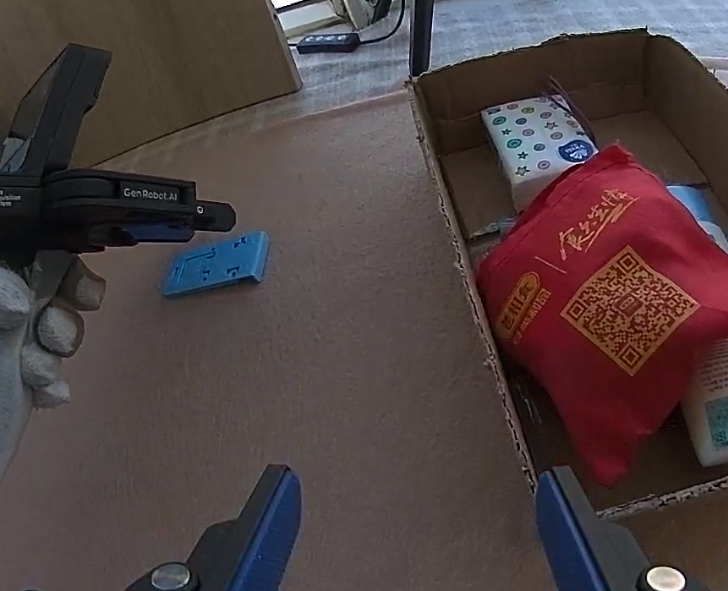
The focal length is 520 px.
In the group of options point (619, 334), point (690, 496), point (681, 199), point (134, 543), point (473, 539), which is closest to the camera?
point (690, 496)

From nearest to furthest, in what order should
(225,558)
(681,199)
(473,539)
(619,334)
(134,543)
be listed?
(225,558), (619,334), (473,539), (681,199), (134,543)

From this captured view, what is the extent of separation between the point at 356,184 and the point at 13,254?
219 millimetres

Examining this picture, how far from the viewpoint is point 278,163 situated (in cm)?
39.0

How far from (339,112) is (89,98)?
0.217 metres

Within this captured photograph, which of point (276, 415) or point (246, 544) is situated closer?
point (246, 544)

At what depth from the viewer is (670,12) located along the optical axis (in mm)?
386

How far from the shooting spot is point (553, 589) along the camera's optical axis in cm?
17.7

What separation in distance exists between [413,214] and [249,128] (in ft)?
0.694

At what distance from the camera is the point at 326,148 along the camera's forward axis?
382 millimetres

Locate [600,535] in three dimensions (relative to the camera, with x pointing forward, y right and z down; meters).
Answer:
(0.078, 0.041, 0.042)

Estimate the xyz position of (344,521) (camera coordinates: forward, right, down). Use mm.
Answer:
(222, -10, 102)

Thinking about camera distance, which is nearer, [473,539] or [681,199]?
[473,539]

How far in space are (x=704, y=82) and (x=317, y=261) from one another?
0.256 metres

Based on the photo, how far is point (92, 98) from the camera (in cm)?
23.3

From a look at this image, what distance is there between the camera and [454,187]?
1.011 ft

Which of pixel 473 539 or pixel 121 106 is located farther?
pixel 121 106

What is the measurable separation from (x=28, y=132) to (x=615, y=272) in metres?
0.269

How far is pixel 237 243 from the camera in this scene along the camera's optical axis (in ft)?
1.123

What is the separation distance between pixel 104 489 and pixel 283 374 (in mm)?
137

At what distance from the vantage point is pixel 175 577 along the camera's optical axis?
0.073 m

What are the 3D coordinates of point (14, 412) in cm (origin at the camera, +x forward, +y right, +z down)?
(21.1, -17.4, 5.2)

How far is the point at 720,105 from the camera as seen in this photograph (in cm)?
22.5
